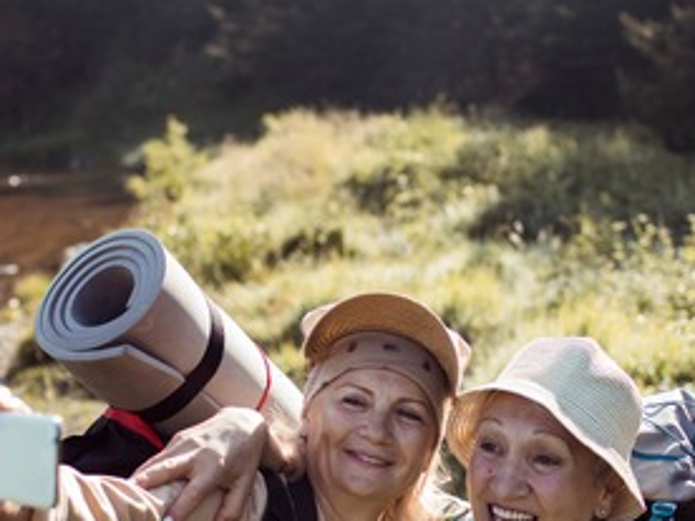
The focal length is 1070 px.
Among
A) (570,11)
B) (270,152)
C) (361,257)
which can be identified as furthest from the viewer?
(570,11)

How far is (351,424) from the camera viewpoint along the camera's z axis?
2179 millimetres

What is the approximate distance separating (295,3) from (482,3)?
825cm

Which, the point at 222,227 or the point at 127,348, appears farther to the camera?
the point at 222,227

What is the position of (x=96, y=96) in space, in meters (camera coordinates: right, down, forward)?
(-10.66, -6.91, 45.90)

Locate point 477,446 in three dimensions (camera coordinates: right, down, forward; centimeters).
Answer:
(28, 40, 225)

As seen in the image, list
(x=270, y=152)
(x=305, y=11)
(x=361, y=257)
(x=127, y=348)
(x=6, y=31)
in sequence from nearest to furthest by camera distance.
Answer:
(x=127, y=348)
(x=361, y=257)
(x=270, y=152)
(x=305, y=11)
(x=6, y=31)

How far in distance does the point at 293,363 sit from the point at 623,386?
6414mm

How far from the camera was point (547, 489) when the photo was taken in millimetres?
2096

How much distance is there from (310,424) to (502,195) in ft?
41.1

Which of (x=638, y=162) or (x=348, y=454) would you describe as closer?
(x=348, y=454)

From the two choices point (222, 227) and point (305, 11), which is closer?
point (222, 227)

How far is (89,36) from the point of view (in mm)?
49194

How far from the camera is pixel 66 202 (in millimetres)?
27533

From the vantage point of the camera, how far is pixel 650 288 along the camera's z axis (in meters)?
8.68

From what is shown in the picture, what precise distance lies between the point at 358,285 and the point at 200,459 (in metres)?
8.71

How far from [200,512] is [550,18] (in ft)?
88.5

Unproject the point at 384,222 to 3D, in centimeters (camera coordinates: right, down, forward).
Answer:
(49, -49, 1429)

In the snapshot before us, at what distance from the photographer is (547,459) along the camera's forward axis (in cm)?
213

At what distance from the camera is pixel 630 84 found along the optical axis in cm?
2151

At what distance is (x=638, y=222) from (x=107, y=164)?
27691 mm

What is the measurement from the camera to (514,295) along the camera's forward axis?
921cm

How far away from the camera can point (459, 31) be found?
110 ft
